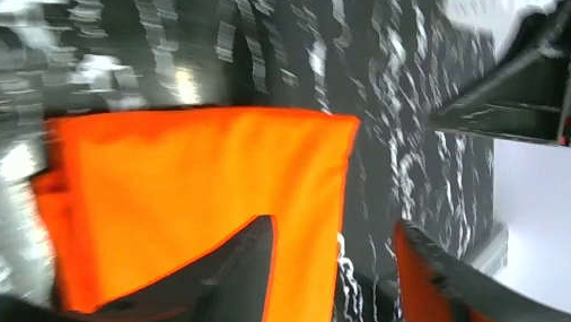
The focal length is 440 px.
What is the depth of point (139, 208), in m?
0.266
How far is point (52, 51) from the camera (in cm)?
24.9
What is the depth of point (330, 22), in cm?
40.9
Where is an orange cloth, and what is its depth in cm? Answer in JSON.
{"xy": [146, 190], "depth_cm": 26.8}
